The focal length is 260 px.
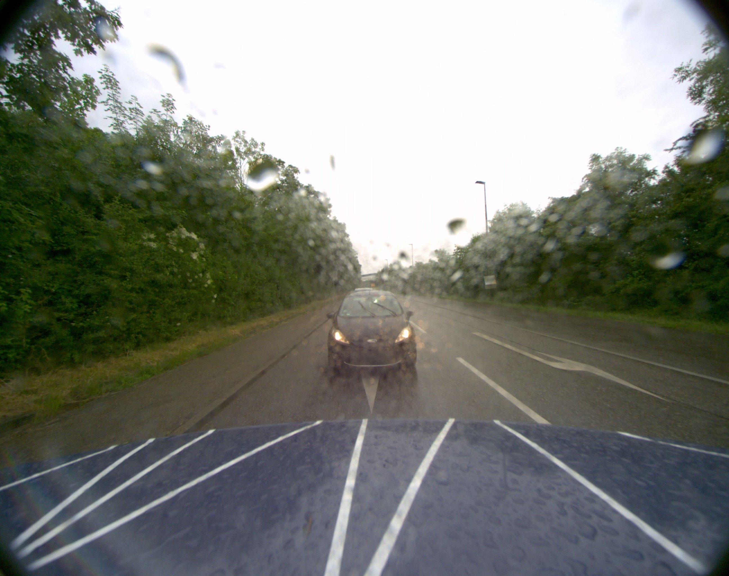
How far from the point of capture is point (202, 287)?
320 inches

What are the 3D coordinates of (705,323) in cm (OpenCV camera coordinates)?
(1064, 101, 803)

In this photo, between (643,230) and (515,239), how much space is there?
21.0 ft

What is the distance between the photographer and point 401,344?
4.78m

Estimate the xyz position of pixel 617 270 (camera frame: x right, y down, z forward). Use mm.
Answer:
(11120, -901, 11326)

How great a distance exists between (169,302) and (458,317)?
453 inches

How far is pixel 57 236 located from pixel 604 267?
767 inches

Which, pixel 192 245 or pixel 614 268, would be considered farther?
pixel 614 268

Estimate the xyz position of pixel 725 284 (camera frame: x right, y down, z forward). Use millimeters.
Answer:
(10384, -172, 7398)

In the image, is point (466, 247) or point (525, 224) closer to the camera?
point (525, 224)

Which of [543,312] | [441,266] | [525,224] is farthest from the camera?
[441,266]

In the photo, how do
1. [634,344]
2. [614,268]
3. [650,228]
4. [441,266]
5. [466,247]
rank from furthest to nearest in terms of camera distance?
[441,266] → [466,247] → [614,268] → [650,228] → [634,344]

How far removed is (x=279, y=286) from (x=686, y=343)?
53.1 feet

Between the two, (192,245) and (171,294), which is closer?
(171,294)

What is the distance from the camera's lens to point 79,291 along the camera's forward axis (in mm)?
4949

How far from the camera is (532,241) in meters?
16.7

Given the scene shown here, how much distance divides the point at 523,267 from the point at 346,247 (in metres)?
24.0

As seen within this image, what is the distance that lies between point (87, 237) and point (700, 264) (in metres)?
20.7

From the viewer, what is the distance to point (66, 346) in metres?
4.58

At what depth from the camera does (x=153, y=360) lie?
570 centimetres

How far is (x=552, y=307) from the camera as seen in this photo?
1465 centimetres

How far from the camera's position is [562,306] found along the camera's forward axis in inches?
564

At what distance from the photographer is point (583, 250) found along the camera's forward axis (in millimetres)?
12840
